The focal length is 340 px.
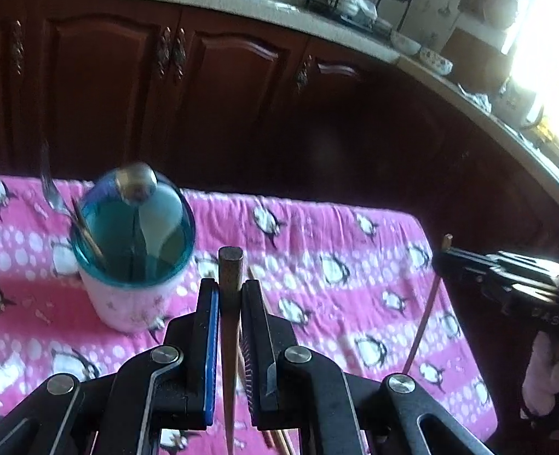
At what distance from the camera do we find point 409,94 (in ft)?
3.52

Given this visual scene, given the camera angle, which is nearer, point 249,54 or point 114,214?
point 114,214

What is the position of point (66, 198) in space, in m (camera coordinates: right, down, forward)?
(-0.270, -0.036, 0.368)

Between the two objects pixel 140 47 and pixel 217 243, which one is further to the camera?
pixel 140 47

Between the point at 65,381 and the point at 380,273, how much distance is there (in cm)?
55.0

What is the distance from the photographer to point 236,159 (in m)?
1.16

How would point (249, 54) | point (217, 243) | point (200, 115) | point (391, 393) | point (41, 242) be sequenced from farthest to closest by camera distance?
point (200, 115)
point (249, 54)
point (217, 243)
point (41, 242)
point (391, 393)

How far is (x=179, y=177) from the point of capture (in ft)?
3.66

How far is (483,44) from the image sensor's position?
48.40 inches

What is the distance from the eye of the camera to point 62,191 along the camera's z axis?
1.209 ft

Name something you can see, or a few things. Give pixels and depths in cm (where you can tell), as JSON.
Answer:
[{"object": "utensil holder", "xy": [133, 285], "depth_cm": 26.1}, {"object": "pink penguin cloth", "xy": [341, 236], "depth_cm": 55.0}, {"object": "pale chopstick", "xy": [425, 318]}, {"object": "spoon", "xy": [137, 179], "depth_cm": 31.2}, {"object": "fork", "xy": [50, 187]}, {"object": "dark brown chopstick", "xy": [230, 345], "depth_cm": 11.9}]

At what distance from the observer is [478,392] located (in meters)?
0.45

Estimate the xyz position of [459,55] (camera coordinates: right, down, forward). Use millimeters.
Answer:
(929, -817, 1342)

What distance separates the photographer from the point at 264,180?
129.0cm

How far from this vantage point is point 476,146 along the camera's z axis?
0.89 meters

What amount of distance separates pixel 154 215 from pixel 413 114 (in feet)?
3.39

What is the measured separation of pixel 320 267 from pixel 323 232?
0.06 meters

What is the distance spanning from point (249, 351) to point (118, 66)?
2.944 ft
